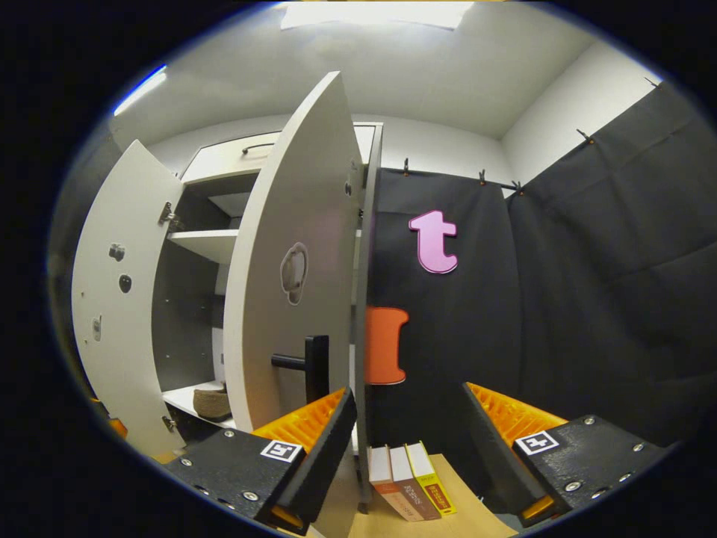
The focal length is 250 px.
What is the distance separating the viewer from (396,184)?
956mm

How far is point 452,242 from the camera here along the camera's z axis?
0.828m

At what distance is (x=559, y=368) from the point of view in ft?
1.499

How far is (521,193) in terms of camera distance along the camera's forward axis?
2.689 ft

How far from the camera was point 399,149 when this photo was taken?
60.41 inches

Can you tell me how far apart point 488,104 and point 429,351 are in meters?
1.989

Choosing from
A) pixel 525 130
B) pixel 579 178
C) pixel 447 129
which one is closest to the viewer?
pixel 579 178

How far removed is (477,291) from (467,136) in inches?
65.72

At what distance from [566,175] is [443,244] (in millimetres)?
569

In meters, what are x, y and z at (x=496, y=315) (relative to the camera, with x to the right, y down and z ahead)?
(0.462, 0.181, 0.692)

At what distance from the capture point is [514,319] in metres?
0.670

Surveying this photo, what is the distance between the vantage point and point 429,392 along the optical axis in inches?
25.81

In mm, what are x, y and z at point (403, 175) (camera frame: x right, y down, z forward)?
(187, -473, 973)

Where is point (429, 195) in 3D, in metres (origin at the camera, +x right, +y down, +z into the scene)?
(0.284, -0.351, 0.915)

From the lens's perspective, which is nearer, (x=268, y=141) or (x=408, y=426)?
(x=268, y=141)

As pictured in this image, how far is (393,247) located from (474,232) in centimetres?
32.5

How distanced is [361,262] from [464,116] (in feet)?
6.428

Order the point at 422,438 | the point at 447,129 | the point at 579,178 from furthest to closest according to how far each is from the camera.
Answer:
1. the point at 447,129
2. the point at 422,438
3. the point at 579,178

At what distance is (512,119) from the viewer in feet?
4.148

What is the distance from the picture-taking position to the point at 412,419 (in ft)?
2.069

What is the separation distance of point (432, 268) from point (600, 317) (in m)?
0.590

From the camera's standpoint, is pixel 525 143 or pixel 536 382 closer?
pixel 536 382

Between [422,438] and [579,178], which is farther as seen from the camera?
[422,438]
